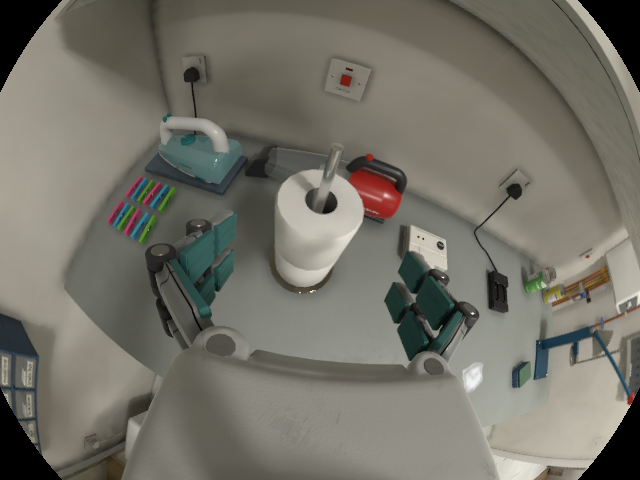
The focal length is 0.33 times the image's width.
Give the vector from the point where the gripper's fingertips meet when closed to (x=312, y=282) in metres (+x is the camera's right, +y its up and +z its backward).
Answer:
(-0.012, -0.061, -0.228)

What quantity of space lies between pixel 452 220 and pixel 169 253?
2.313 ft

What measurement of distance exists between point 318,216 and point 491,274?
60.3cm

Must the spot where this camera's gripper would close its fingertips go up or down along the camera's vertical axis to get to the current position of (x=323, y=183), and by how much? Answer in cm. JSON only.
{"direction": "up", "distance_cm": 7.4}

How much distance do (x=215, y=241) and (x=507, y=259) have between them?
891mm

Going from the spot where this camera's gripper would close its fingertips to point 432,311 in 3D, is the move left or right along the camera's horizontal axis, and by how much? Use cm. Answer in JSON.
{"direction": "right", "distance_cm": 6.3}

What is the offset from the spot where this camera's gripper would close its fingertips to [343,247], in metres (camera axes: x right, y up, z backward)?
(0.031, 0.006, -0.121)

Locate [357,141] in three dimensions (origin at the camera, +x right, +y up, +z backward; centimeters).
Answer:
(9.8, 25.7, -50.8)

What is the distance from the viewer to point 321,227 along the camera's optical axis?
23.2cm

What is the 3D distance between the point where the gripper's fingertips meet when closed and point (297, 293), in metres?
0.27

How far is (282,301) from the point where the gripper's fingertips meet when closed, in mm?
269

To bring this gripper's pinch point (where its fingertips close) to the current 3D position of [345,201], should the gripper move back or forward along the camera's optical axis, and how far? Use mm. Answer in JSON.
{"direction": "forward", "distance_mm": 107}

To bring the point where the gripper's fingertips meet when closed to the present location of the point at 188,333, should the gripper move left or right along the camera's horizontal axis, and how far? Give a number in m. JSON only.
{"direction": "left", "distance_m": 0.037}

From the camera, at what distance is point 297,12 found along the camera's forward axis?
24.6 centimetres

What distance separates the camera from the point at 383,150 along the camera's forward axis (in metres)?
0.51

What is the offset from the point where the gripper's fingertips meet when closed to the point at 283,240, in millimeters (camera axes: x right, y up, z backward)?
(-44, 15, -113)

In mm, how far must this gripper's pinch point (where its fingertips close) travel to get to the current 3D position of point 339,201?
124

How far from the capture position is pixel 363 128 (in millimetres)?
469

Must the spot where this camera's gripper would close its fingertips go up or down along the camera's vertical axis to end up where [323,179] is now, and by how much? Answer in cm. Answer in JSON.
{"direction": "up", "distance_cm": 7.7}

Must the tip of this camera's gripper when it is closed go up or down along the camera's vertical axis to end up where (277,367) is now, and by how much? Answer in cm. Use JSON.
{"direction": "down", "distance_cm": 1.6}
